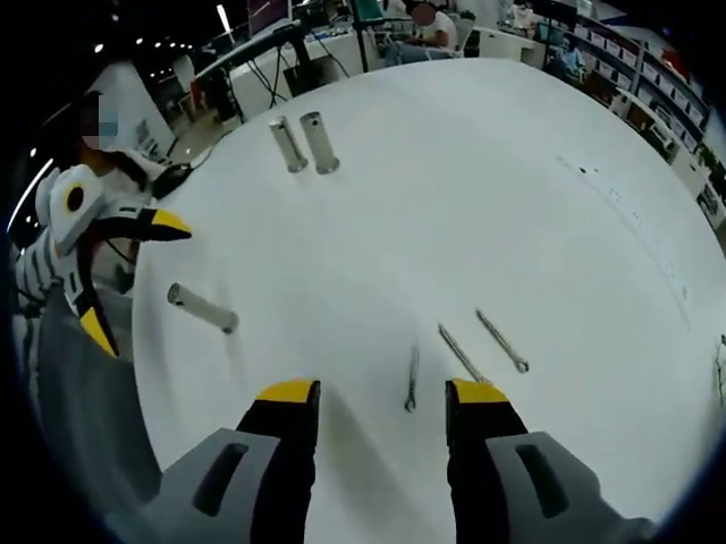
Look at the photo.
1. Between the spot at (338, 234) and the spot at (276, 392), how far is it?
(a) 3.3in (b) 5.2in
(b)
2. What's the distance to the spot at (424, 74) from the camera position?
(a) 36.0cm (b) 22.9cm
(a)
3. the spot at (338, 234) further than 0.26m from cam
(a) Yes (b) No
(b)
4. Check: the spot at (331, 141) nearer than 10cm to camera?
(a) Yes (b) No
(b)
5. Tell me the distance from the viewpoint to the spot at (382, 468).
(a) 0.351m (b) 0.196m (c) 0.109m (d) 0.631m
(c)
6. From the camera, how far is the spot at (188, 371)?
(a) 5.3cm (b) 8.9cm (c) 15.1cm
(c)
